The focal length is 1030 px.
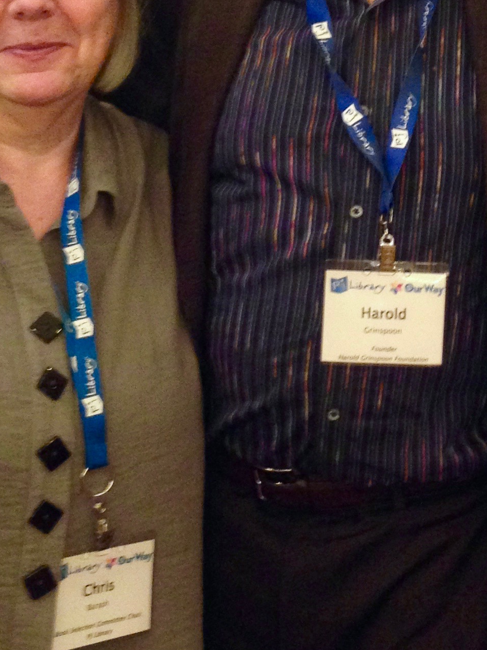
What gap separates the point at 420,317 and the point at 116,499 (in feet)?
1.54

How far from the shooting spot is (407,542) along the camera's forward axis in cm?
149

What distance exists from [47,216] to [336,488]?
554mm

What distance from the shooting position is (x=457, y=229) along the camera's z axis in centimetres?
145

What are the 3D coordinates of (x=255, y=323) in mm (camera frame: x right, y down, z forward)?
(19, -4, 1506)

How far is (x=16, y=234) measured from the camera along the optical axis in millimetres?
1425

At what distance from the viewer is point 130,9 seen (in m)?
1.55

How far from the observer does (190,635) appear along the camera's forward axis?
1553mm

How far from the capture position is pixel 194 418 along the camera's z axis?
152cm

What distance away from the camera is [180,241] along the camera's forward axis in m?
1.56

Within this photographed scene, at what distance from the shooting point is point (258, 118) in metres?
1.51

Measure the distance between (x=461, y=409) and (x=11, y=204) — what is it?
0.68 metres

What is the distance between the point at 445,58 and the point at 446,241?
0.91 ft

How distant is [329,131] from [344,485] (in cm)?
50

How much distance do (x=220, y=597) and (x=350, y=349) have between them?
43 cm

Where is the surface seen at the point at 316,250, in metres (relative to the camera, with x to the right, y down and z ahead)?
(0.10, -0.11, 1.46)

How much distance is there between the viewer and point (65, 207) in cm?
149

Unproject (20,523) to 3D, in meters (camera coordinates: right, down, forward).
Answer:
(-0.27, 0.24, 1.39)
